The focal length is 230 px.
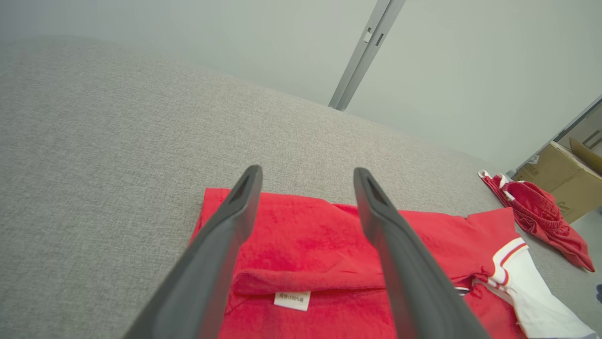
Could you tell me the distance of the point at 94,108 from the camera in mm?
218

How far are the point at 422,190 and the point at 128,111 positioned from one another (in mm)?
367

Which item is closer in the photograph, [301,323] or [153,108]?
[301,323]

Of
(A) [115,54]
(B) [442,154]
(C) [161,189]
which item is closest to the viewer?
(C) [161,189]

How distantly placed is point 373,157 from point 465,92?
66.1cm

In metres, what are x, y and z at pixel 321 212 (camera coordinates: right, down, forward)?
(0.017, 0.041, 0.195)

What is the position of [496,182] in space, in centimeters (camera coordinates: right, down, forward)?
(36.8, 3.6, 42.7)

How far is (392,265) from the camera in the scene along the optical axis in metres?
0.070

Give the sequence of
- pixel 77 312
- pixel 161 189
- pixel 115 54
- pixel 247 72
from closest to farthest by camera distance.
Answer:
1. pixel 77 312
2. pixel 161 189
3. pixel 115 54
4. pixel 247 72

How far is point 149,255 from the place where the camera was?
5.90 inches

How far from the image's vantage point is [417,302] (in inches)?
2.28

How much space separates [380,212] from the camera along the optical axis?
83 millimetres

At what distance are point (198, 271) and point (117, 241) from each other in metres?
0.129

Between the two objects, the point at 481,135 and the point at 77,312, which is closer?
the point at 77,312

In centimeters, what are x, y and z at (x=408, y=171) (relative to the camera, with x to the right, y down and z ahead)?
(16.1, 1.2, 34.6)

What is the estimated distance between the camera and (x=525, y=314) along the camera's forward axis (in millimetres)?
203

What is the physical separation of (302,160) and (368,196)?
0.606ft

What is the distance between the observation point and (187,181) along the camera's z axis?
0.647ft

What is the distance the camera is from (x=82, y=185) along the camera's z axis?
0.535ft

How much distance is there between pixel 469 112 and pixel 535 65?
235 mm

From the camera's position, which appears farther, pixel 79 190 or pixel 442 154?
pixel 442 154

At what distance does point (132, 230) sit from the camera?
156mm

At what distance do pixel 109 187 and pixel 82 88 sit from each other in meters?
0.146
